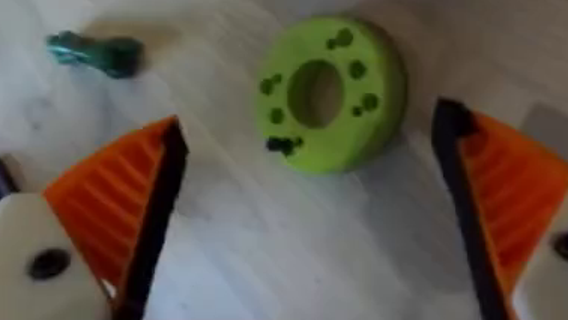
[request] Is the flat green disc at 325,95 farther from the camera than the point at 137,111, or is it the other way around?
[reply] The point at 137,111, it's more distant.
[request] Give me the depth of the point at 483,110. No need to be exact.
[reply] Close to 271 millimeters.
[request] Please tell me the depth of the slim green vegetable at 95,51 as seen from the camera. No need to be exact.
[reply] Close to 410 millimeters.
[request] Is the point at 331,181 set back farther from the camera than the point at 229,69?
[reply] nope
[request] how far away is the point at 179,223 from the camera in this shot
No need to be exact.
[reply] The camera is 395 millimeters from the point at 179,223.
